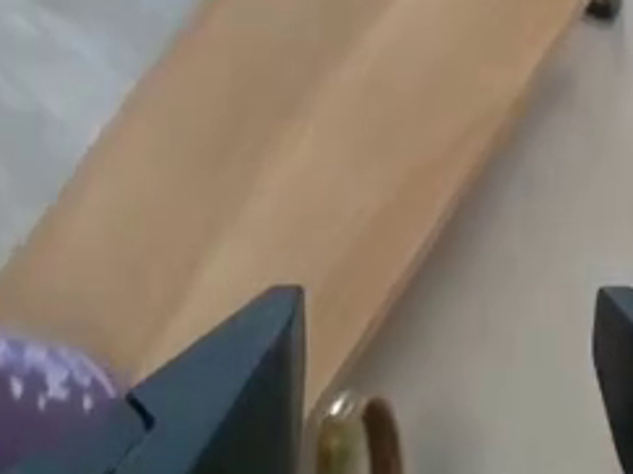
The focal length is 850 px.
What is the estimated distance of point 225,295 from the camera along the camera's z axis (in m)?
0.400

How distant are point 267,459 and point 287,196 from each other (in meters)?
0.324

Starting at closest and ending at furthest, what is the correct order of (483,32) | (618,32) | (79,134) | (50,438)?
(50,438) < (483,32) < (618,32) < (79,134)

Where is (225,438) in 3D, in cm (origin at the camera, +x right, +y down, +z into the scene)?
(-0.7, 1.6, 7.0)

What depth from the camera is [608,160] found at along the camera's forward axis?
0.397 meters

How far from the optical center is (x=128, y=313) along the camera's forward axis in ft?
1.377

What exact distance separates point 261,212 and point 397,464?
0.132 metres

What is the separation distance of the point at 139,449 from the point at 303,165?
13.52 inches

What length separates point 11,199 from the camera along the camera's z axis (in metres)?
0.547

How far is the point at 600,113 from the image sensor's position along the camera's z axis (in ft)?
1.330

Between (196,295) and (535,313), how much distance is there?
15.8 centimetres

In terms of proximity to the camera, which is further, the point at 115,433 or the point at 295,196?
the point at 295,196

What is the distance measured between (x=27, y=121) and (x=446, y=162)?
0.316 m

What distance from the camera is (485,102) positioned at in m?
0.371

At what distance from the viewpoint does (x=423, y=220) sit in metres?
0.368

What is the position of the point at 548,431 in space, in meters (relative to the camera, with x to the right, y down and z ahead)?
(0.102, 0.085, 0.371)

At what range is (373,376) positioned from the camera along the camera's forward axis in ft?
1.348

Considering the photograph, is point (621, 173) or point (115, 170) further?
point (115, 170)

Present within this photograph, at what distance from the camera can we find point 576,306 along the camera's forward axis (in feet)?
1.253

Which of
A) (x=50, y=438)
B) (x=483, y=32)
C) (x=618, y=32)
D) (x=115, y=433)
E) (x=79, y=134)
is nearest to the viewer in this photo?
(x=115, y=433)

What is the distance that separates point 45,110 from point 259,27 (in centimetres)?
18.5

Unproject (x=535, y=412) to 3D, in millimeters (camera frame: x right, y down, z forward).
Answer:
(97, 78, 376)

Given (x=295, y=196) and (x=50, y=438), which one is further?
(x=295, y=196)
